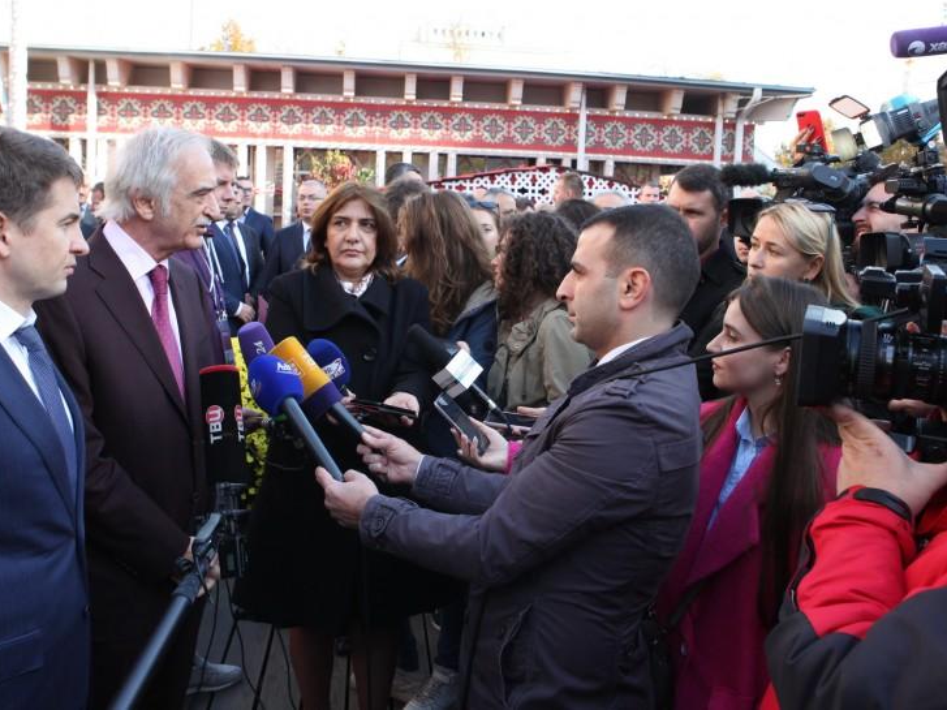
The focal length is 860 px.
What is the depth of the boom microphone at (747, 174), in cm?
440.2
